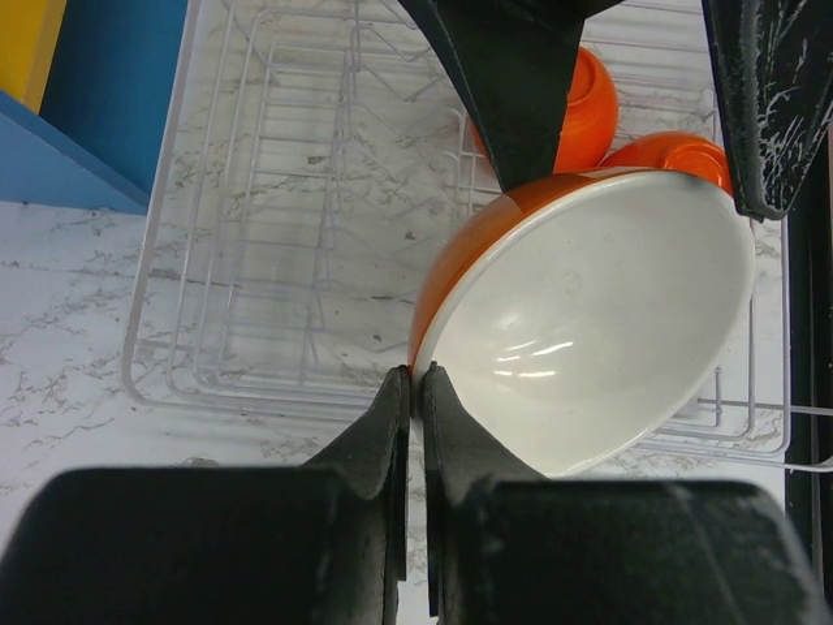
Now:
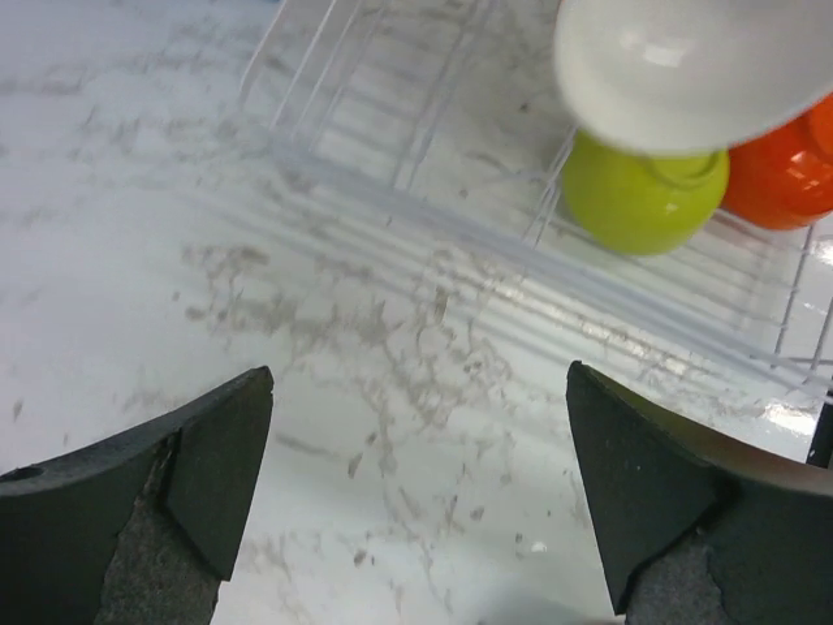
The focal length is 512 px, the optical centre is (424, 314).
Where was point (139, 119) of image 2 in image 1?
[64, 368]
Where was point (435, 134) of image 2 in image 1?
[334, 290]
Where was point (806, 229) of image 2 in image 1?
hidden
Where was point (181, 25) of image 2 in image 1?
[76, 267]
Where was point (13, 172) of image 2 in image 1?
out of view
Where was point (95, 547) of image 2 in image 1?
on the gripper
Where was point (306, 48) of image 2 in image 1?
[193, 250]
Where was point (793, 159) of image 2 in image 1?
hidden
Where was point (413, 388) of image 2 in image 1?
hidden
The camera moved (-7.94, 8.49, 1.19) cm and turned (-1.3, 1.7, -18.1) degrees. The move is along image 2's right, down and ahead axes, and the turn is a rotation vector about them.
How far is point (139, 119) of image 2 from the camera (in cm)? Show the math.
Match in image 1: (64, 368)
Lens distortion: small
With the camera's turn undone = (64, 368) rotated by (1.3, -1.7, 18.1) degrees = (44, 238)
Disparity in y = 238 - 119 = 119 px
Pixels from centre = 238 - 314 = -76 px
Depth = (focal length * move down - pixels from centre * move ahead) / disparity = (512 * 8.49 - (-76) * 1.19) / 119 = (4346.88 - (-90.44)) / 119 = 4437.32 / 119 = 37.3 cm
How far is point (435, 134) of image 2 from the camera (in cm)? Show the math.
Match in image 1: (334, 290)
Lens distortion: small
With the camera's turn undone = (334, 290) rotated by (1.3, -1.7, 18.1) degrees = (332, 249)
Disparity in y = 249 - 134 = 115 px
Pixels from centre = 249 - 314 = -65 px
Depth = (focal length * move down - pixels from centre * move ahead) / disparity = (512 * 8.49 - (-65) * 1.19) / 115 = (4346.88 - (-77.35)) / 115 = 4424.23 / 115 = 38.5 cm
